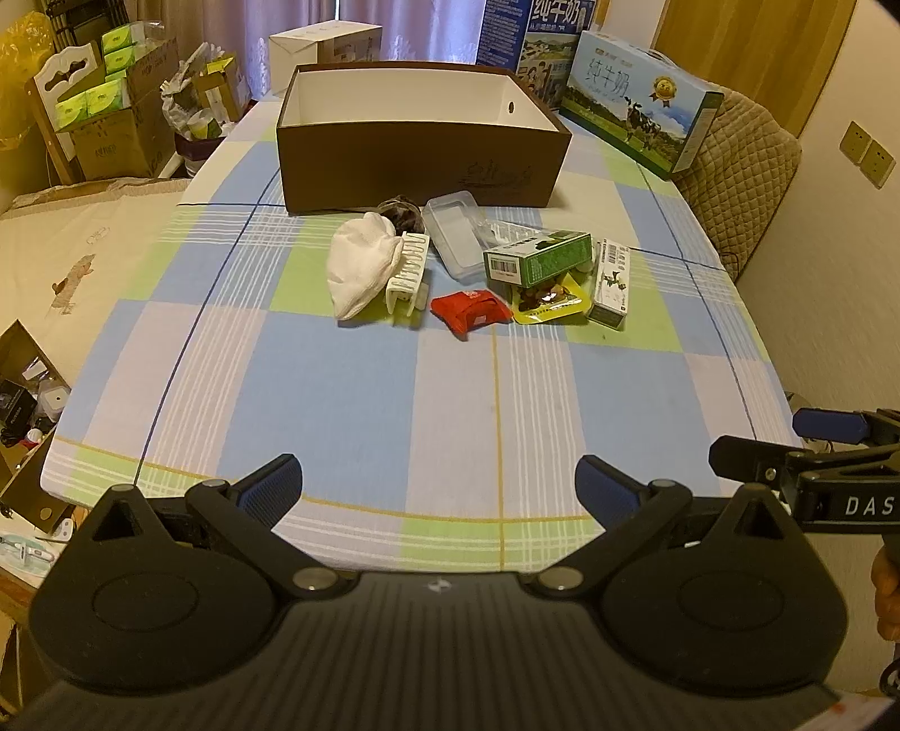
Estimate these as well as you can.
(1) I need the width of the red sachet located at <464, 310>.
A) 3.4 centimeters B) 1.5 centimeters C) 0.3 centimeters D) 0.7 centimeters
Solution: A)
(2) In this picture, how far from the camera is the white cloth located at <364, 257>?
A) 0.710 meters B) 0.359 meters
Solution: B)
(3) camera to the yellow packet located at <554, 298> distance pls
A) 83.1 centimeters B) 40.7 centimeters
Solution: B)
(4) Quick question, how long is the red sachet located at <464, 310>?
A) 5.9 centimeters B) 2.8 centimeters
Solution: A)
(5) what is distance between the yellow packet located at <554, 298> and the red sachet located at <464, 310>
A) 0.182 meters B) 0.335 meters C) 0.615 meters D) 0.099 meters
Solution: D)
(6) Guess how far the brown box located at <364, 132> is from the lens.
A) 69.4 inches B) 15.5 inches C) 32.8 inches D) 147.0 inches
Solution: B)
